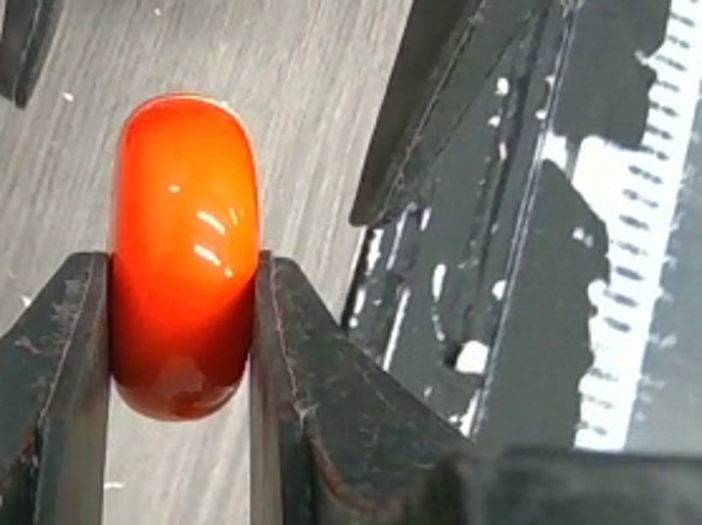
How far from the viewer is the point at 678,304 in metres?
0.450

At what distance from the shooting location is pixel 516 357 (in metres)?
0.419

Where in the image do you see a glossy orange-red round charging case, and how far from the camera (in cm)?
(185, 220), 13.0 cm

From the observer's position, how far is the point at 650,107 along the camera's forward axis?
0.453 metres

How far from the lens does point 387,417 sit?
89 millimetres

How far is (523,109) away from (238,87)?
125 millimetres

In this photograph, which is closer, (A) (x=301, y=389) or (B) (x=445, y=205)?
(A) (x=301, y=389)

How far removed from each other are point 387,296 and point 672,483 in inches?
14.42

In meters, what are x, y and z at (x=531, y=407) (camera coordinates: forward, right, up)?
(0.420, 0.070, -0.057)

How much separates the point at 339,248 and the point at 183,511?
0.380 ft

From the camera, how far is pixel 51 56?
0.358 meters

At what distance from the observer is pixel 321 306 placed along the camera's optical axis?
0.122 metres

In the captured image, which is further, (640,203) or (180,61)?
(640,203)

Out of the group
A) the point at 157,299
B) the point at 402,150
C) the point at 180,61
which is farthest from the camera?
the point at 180,61

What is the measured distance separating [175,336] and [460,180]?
0.979ft

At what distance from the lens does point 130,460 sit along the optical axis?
36.0cm

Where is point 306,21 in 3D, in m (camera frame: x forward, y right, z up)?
(0.398, -0.018, 0.098)

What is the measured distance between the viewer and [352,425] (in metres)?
0.086
